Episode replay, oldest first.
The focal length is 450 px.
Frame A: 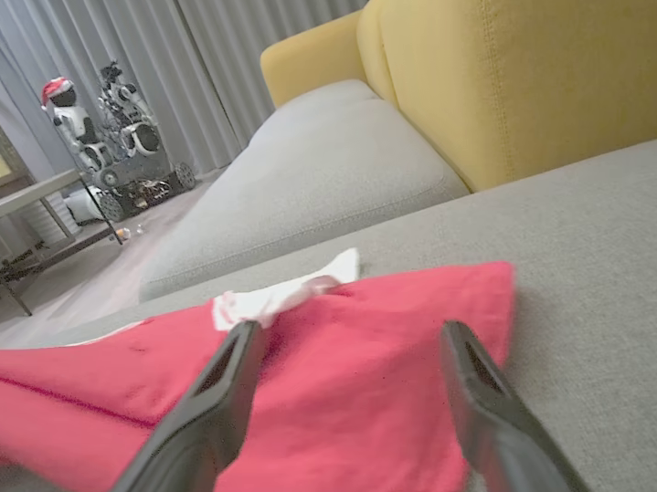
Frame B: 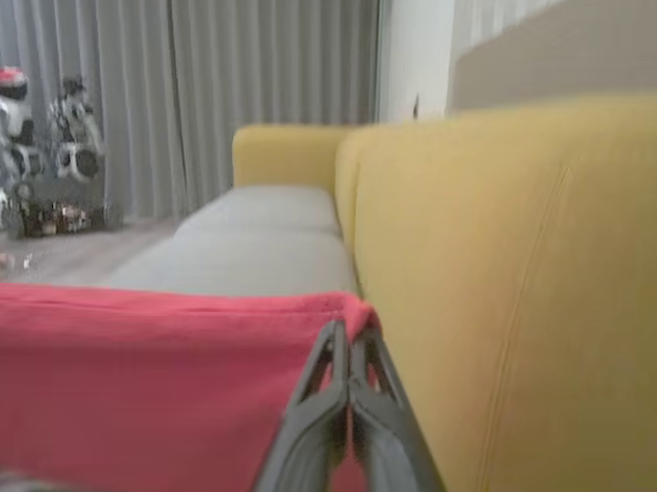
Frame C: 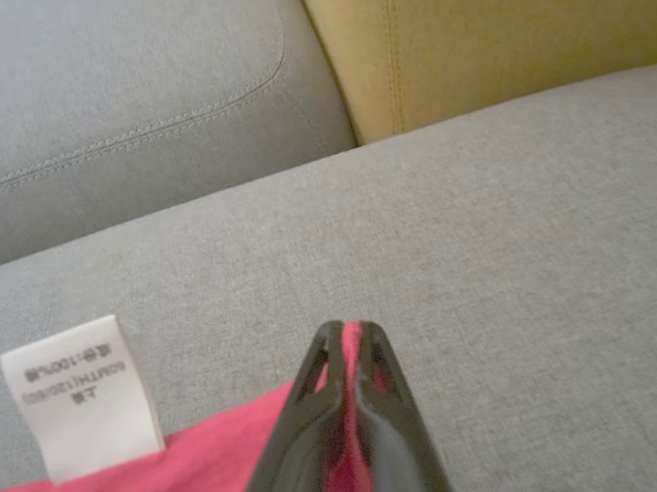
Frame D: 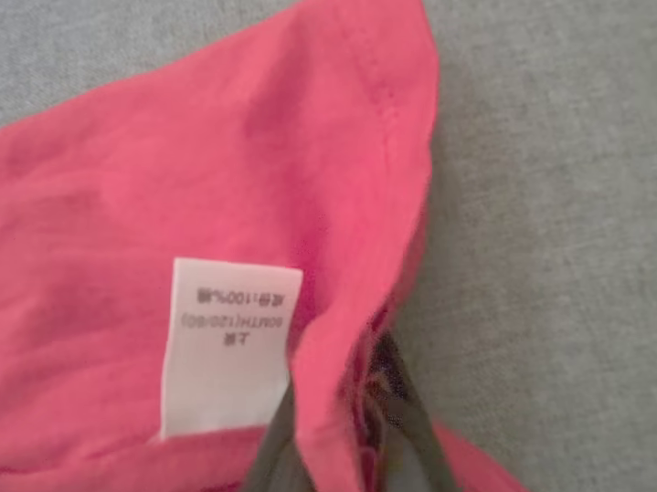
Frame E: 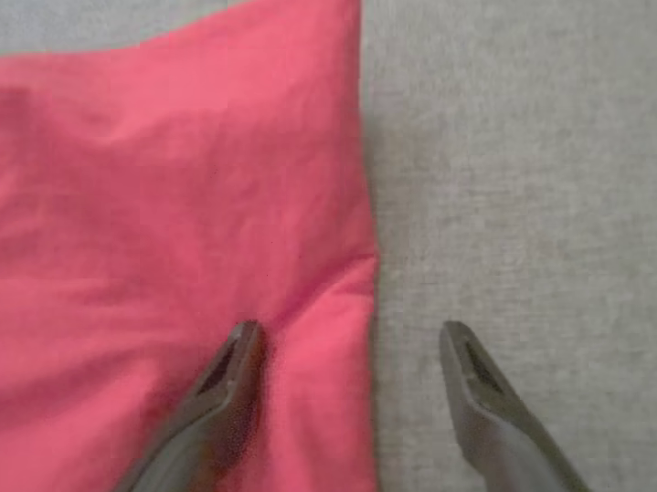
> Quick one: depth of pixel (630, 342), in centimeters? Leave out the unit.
10.0
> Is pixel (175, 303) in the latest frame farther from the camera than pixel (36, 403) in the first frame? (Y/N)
N
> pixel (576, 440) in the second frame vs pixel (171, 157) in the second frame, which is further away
pixel (171, 157) in the second frame
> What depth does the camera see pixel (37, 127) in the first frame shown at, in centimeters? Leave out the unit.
379.1
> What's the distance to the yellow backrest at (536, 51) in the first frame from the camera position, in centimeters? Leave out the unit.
53.2
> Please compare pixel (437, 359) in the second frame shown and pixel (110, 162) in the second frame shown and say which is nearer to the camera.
pixel (437, 359) in the second frame shown
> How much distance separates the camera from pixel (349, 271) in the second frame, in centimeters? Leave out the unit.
107.3
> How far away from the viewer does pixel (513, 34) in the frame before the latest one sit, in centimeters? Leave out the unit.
12.4
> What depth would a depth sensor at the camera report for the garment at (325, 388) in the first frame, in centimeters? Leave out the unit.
23.3
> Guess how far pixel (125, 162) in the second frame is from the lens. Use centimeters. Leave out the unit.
349.9
